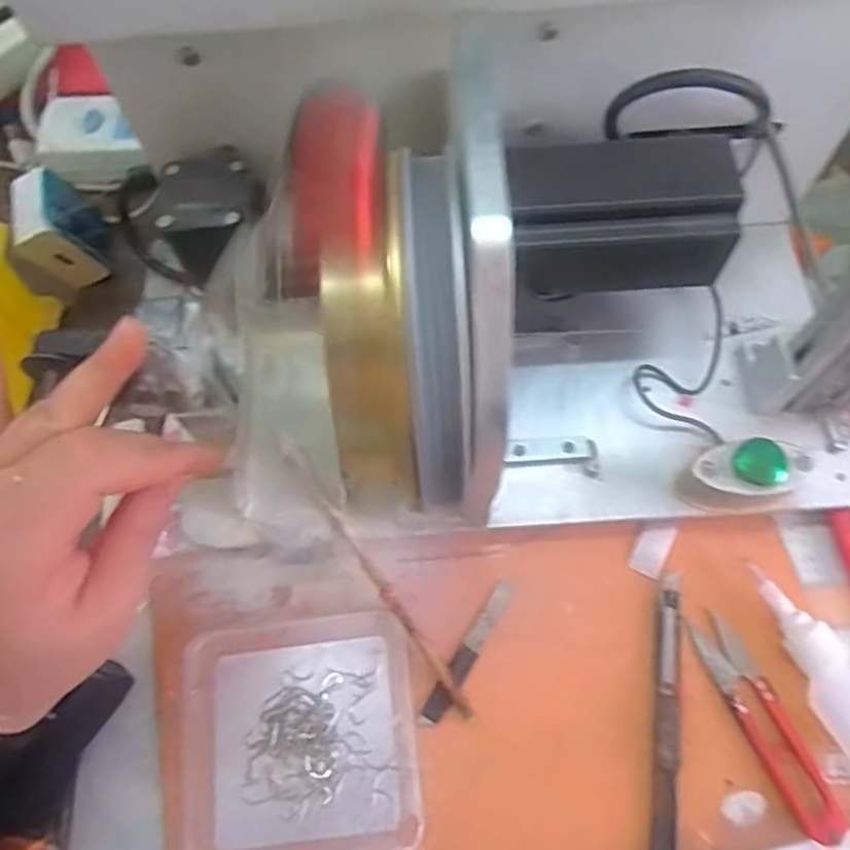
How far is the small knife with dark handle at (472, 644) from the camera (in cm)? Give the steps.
Endpoints: (507, 582), (426, 724)
Real span ~ 8.1 cm
Span in pixels = sqrt((507 - 426)**2 + (724 - 582)**2) = 163 px
Focal length ~ 680 px
Distance = focal length * real span / span in pixels = 680 * 8.1 / 163 = 33.8 cm
